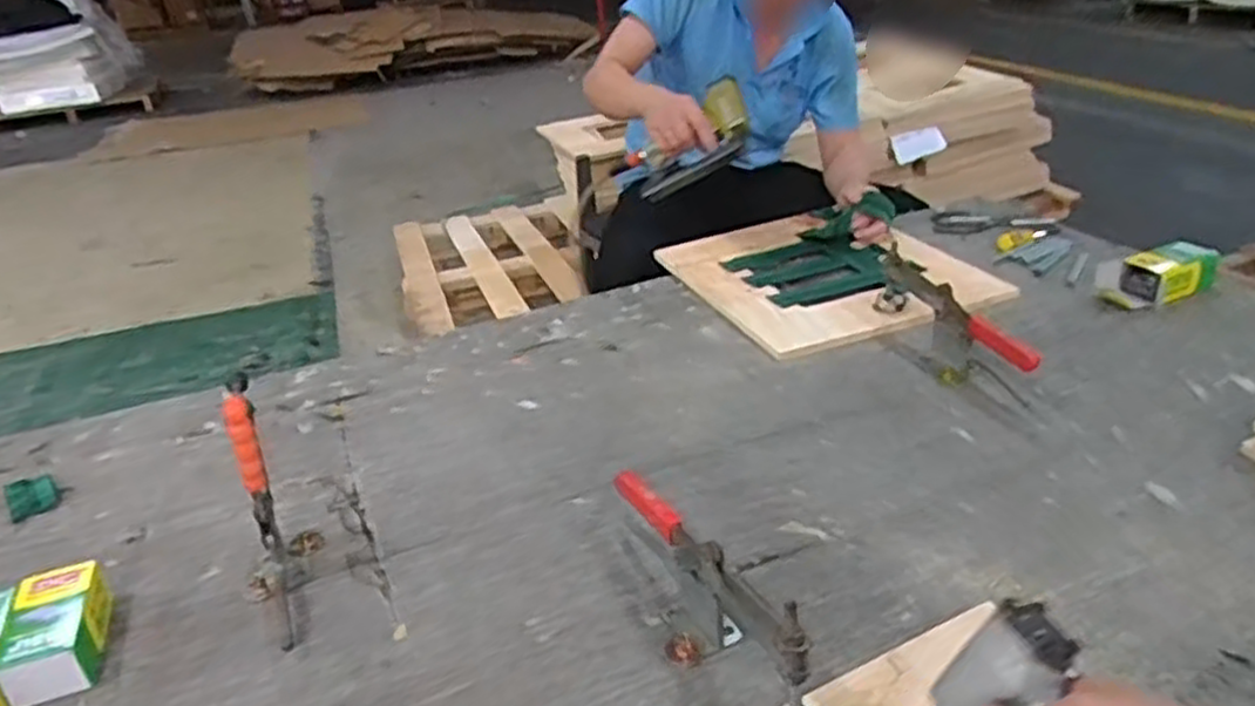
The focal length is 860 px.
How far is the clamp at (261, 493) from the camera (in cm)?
80.1
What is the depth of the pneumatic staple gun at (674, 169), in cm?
137.5
